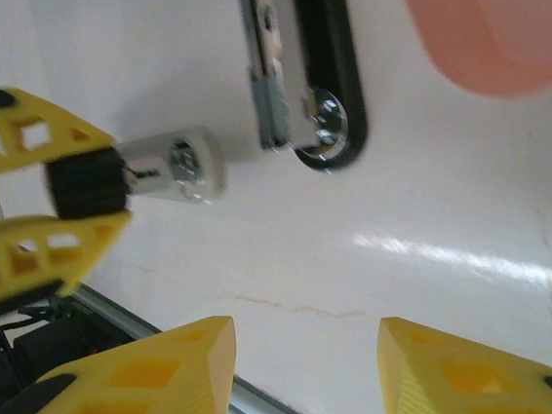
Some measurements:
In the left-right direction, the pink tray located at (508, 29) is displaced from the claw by 6.1 cm right.
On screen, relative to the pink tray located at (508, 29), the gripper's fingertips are lower.
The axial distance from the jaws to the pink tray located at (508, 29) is 5.8 cm.
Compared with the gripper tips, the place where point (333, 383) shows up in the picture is lower.
